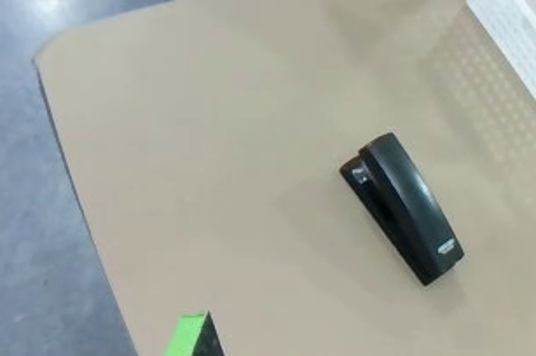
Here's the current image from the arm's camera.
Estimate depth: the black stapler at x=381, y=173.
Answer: Roughly 47.0 cm from the viewpoint.
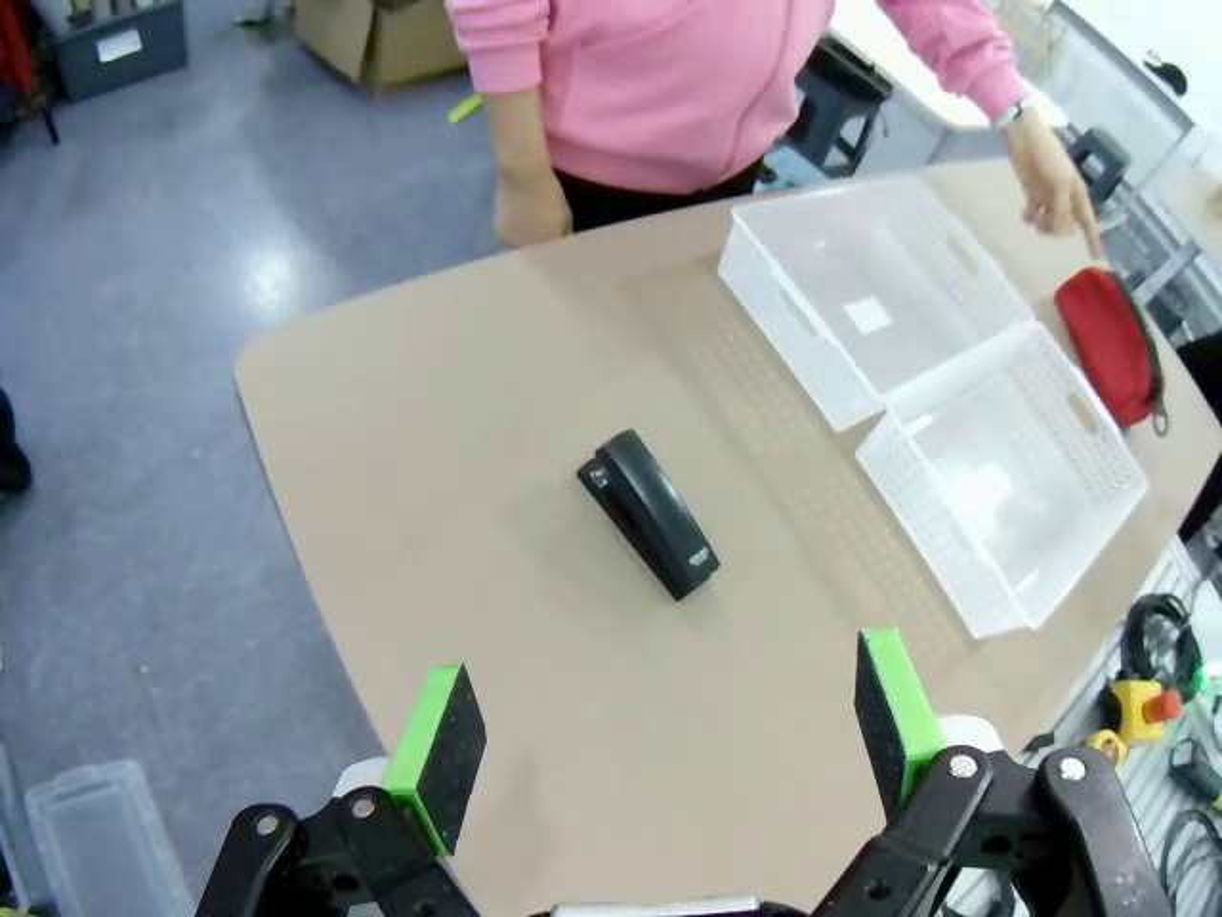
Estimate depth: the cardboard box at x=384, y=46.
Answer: Roughly 178.1 cm from the viewpoint.
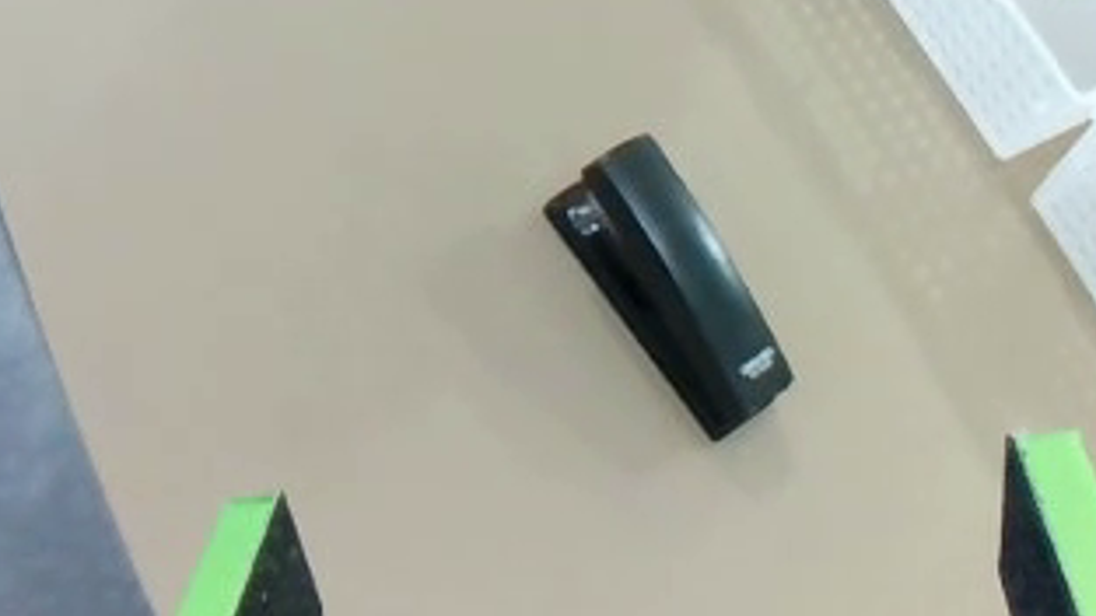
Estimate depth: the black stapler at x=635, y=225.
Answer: Roughly 46.9 cm from the viewpoint.
